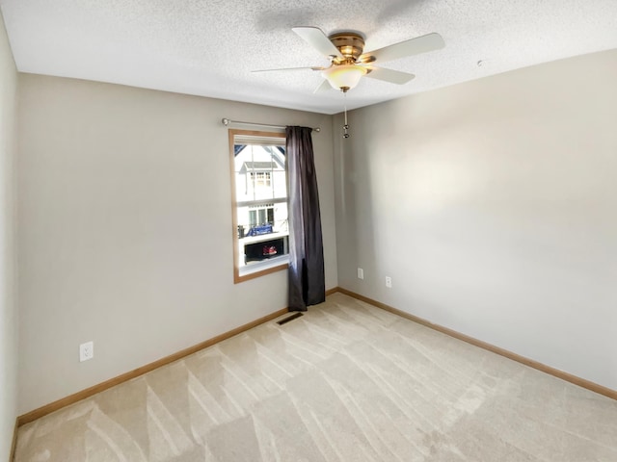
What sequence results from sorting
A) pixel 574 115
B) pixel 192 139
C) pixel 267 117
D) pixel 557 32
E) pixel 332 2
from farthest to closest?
pixel 267 117, pixel 192 139, pixel 574 115, pixel 557 32, pixel 332 2

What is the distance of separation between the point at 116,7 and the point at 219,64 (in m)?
0.69

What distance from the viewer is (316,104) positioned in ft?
10.2

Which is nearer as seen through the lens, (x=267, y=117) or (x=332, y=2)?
(x=332, y=2)

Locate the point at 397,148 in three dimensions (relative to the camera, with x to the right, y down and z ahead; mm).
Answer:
(909, -840, 3158)

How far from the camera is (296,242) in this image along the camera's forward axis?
3.42m

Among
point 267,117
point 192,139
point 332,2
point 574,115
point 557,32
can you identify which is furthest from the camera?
point 267,117

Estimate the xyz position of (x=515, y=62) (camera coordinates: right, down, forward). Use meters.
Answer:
(1.40, -1.14, 2.10)

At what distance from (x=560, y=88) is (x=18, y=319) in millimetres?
3870

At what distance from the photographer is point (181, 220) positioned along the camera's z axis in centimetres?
263

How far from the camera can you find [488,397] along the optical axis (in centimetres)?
208

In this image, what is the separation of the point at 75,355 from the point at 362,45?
2.73m

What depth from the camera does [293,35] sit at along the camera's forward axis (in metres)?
1.57

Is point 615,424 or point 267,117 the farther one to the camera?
point 267,117

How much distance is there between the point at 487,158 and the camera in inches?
99.0

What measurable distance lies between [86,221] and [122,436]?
1.41m

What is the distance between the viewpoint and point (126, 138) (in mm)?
2318

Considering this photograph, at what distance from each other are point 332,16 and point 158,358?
271 cm

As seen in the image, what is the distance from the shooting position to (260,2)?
1.26 meters

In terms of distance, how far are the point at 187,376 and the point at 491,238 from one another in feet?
8.83

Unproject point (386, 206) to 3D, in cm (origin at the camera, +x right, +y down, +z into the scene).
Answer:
(84, -27, 336)

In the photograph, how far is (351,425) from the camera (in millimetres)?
1889

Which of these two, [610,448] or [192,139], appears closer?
[610,448]
